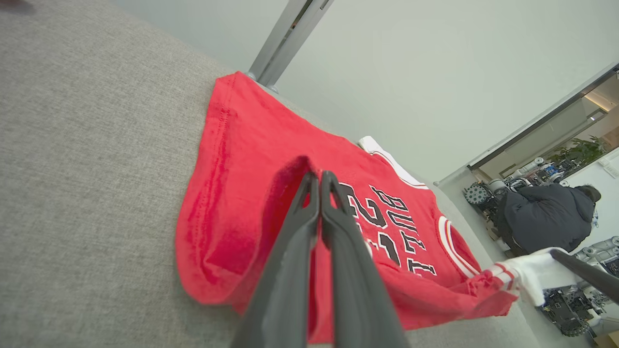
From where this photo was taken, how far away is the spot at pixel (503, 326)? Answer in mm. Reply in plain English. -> The spot at pixel (503, 326) sits 334 millimeters from the camera.
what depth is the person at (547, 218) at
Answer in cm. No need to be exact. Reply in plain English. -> The person at (547, 218) lies at roughly 183 centimeters from the camera.
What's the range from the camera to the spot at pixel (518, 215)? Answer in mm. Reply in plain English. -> The z-distance from the camera to the spot at pixel (518, 215) is 2002 millimeters.
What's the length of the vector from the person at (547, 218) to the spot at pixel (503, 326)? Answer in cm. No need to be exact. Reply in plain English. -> As the crow flies, the person at (547, 218) to the spot at pixel (503, 326) is 223 centimeters.
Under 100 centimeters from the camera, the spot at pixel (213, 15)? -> yep
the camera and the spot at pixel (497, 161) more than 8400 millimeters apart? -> nope
